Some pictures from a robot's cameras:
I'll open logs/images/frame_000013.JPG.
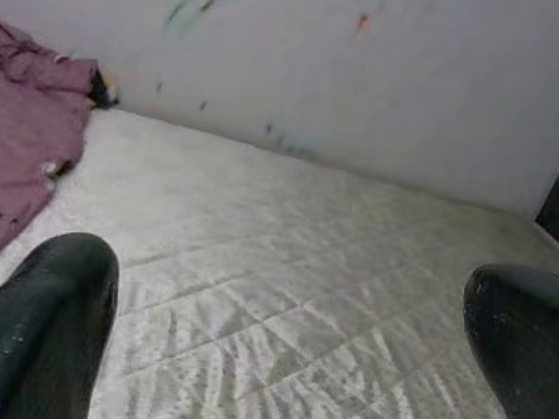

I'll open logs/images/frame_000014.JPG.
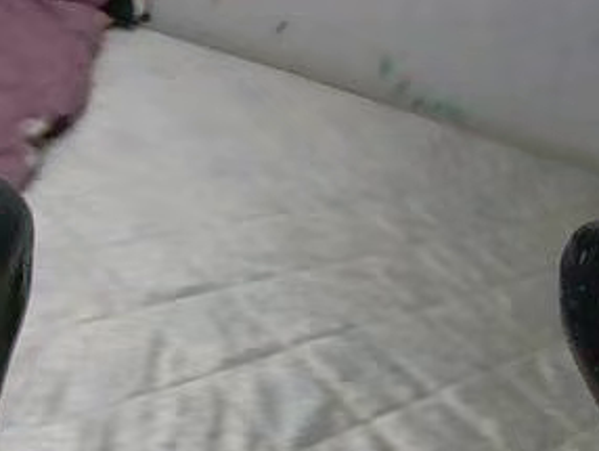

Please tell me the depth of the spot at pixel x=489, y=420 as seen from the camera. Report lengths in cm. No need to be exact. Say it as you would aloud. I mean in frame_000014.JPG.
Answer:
Seventy-five centimetres
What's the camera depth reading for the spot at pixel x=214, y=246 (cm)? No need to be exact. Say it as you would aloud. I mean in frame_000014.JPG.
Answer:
Eighty-four centimetres
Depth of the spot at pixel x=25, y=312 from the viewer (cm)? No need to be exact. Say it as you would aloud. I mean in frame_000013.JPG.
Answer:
Seven centimetres
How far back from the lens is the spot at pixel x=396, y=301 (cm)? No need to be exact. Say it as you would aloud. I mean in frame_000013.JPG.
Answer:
Ninety-four centimetres
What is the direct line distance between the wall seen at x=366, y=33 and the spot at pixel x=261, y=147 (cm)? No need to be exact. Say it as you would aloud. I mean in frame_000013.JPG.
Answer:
Thirty-eight centimetres
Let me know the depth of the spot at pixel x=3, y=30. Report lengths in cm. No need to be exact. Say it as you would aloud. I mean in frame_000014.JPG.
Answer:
One hundred three centimetres
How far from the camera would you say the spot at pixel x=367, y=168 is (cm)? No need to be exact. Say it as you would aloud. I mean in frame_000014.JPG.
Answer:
One hundred eleven centimetres
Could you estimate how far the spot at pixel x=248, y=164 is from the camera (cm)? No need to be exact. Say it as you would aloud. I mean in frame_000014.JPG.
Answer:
One hundred one centimetres
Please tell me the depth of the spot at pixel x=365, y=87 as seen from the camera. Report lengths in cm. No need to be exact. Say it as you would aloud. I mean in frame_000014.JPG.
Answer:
One hundred thirty-seven centimetres
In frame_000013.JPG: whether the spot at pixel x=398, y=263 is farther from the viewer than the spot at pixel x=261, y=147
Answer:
No
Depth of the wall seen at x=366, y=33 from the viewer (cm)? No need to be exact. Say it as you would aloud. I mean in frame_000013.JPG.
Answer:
One hundred thirty-eight centimetres
